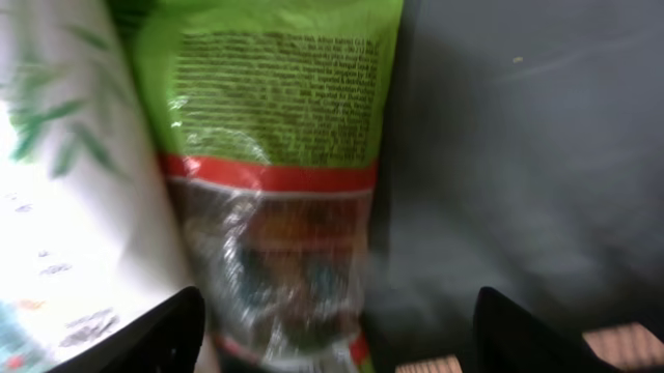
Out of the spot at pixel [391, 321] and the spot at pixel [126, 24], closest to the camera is the spot at pixel [126, 24].
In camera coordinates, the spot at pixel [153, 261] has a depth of 10 cm.
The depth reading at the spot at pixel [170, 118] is 10 cm.
